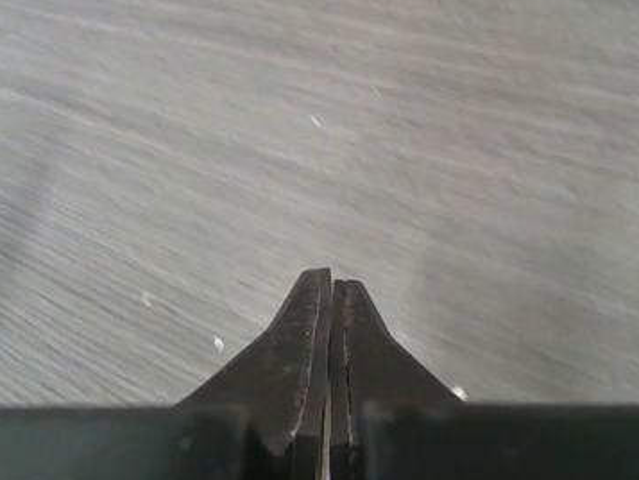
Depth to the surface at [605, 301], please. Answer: 178 mm
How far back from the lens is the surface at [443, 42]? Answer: 208 mm
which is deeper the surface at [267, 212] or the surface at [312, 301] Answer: The surface at [267, 212]
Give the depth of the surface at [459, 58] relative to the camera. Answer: 206 mm
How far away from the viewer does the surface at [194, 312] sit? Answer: 236 mm
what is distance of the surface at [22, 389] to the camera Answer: 266 mm
